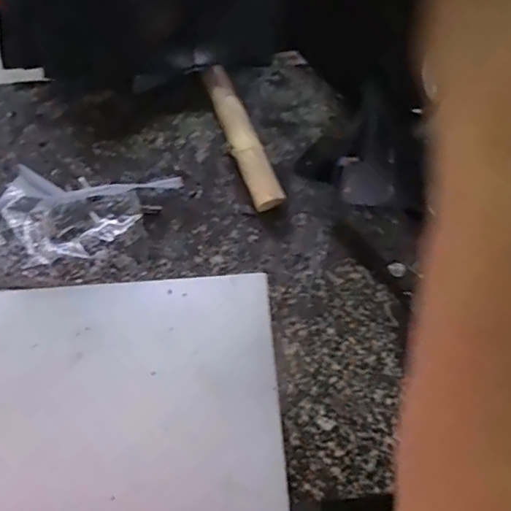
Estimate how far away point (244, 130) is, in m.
0.43
